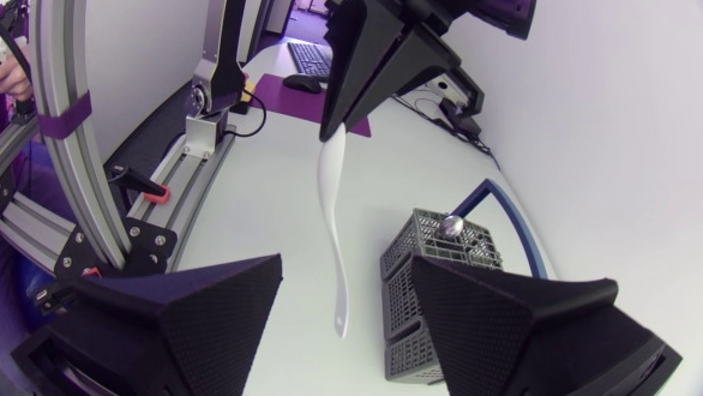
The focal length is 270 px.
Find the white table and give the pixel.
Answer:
(277, 193)

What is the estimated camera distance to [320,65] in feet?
3.193

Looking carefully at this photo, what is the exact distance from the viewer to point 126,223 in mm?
258

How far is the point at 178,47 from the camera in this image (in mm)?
1522

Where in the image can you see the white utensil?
(335, 228)

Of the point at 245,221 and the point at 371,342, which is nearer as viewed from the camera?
the point at 371,342

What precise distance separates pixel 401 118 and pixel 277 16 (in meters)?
4.150

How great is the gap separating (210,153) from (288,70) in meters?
0.612

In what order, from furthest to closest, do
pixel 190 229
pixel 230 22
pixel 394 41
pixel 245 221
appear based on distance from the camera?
pixel 245 221
pixel 190 229
pixel 230 22
pixel 394 41

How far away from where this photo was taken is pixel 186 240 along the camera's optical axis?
33.0 centimetres

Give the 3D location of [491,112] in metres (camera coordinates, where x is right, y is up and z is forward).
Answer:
(0.616, 0.373, 1.047)

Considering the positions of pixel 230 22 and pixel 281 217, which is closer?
pixel 230 22

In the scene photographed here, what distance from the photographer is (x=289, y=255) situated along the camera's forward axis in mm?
389

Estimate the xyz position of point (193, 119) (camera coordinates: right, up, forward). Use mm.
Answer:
(-254, 125, 373)

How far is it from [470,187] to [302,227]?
0.533m

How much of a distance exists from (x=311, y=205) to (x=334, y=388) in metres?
0.300

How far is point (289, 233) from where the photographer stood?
414 millimetres

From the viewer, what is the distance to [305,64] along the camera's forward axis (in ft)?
3.088

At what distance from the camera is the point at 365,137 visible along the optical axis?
719 mm
